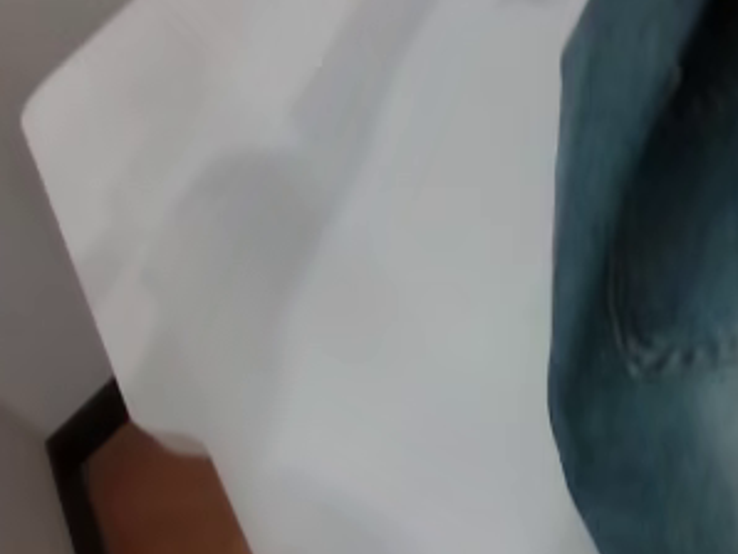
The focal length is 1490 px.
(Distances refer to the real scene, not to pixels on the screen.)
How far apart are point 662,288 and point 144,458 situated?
5.350ft

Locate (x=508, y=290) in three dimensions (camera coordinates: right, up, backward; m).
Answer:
(0.048, -0.005, -0.509)

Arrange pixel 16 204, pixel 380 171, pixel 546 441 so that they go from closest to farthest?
pixel 546 441 → pixel 380 171 → pixel 16 204

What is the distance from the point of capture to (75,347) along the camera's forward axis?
191.3cm

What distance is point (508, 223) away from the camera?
1.753 ft

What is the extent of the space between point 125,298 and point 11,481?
3.955 feet

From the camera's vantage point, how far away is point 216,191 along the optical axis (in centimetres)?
70.2

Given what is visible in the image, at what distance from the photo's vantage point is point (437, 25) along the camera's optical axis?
668 millimetres

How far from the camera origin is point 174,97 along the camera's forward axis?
803 millimetres

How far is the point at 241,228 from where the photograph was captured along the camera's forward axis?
66.4 cm

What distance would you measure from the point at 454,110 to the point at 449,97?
0.48 inches

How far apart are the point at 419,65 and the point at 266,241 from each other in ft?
0.334

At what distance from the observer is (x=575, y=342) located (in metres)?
0.448

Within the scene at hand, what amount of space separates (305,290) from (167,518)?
1.351 meters

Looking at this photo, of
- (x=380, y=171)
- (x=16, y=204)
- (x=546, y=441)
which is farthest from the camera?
(x=16, y=204)

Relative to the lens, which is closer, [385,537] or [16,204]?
[385,537]

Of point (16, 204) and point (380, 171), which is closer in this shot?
point (380, 171)

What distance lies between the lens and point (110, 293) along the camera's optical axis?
2.304 feet

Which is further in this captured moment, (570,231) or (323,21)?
(323,21)

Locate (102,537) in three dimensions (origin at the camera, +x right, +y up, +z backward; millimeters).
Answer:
(-334, -330, -1914)

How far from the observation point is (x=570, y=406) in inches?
17.04

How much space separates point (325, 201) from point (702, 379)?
246mm

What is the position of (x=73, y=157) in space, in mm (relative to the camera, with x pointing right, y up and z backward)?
(-160, 65, -840)
